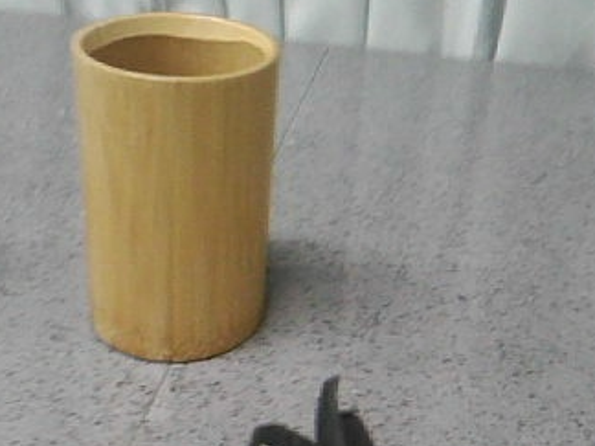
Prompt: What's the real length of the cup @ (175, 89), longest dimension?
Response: 0.151 metres.

